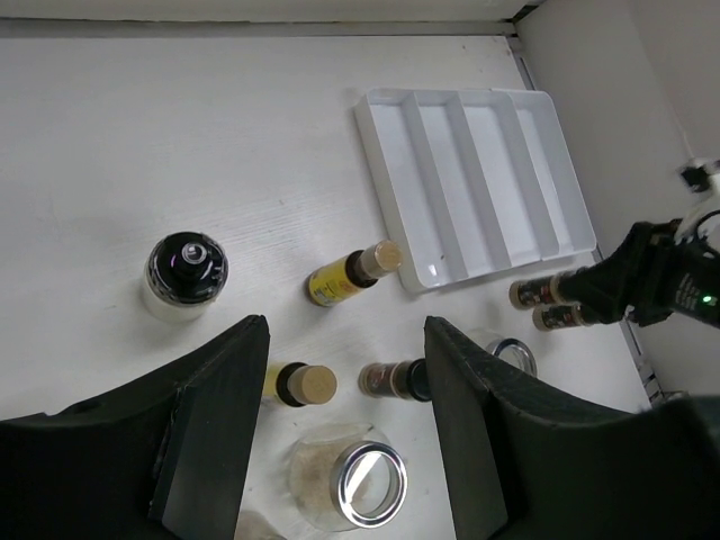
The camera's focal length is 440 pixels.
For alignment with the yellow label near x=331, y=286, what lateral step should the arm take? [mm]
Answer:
25 mm left
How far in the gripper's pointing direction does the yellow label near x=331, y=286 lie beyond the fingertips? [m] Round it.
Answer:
Approximately 0.19 m
